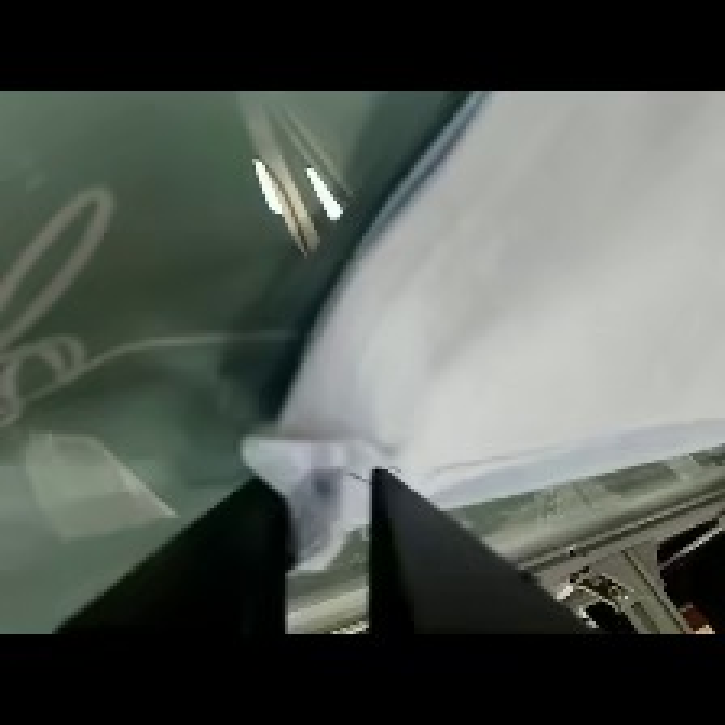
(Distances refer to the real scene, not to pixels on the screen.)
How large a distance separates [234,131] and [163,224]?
1.7 centimetres

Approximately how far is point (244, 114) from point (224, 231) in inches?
0.79

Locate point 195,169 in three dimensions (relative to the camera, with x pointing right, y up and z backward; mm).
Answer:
(-19, 28, -105)

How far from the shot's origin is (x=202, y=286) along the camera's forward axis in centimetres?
12.3

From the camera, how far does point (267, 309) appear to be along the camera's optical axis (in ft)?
0.444

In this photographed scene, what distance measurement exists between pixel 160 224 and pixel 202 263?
12 millimetres

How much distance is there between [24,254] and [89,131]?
0.79 inches

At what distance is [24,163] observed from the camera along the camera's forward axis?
0.093 m

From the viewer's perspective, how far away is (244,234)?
0.119 meters

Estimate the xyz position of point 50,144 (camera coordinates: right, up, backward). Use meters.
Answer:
(-0.034, 0.027, -0.092)

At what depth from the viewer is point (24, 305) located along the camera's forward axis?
0.110 metres

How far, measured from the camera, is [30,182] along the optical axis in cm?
9.5

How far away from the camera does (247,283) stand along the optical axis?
0.128 meters

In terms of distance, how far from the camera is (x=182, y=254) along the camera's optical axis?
11.6 cm

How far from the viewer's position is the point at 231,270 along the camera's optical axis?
123mm

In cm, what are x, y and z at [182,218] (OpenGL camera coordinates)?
(-2.2, 2.2, -11.1)
